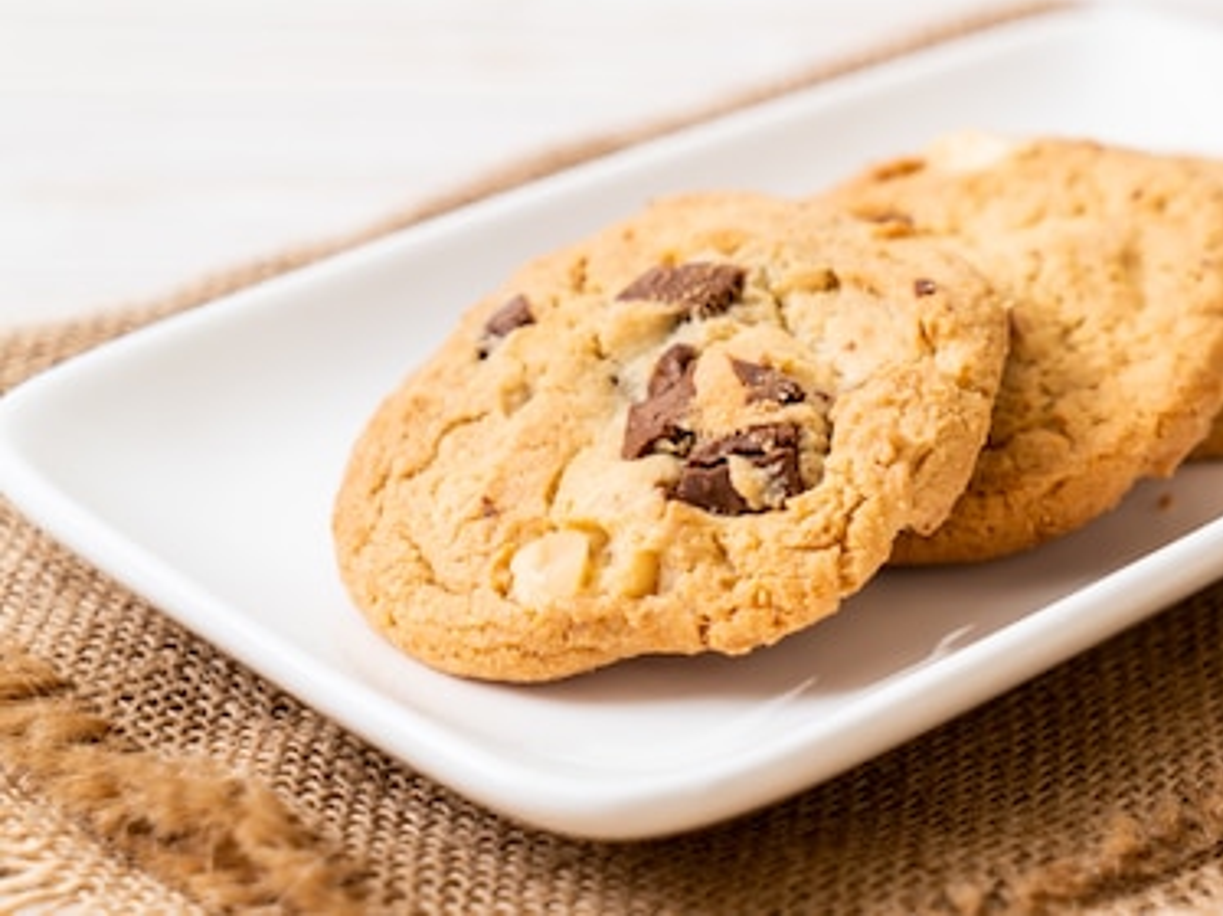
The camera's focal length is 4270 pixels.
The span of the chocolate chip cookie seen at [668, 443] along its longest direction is 7.8 centimeters.
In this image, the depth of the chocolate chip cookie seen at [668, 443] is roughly 46.5 centimeters.
